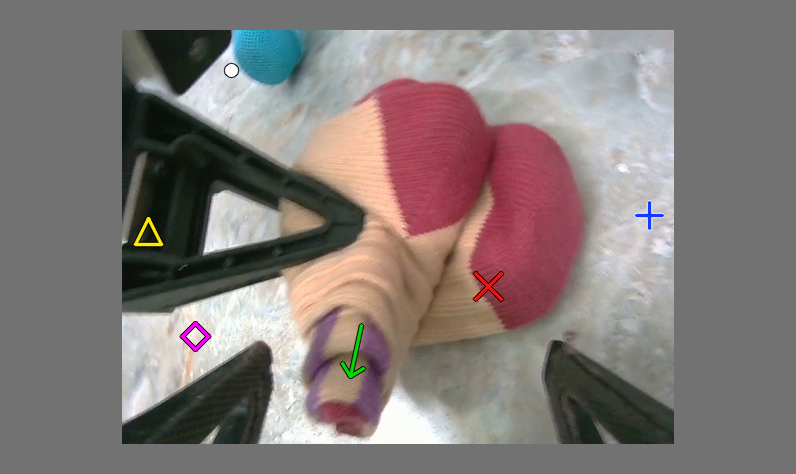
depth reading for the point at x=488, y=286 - 4.2 inches
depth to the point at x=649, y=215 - 4.1 inches
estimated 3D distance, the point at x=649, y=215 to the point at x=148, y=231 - 6.0 inches
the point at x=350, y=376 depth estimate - 3.5 inches
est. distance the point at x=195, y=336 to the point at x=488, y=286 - 8.2 inches
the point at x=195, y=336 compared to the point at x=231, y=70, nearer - the point at x=195, y=336
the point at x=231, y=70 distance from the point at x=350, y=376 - 15.1 inches
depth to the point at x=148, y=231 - 3.9 inches
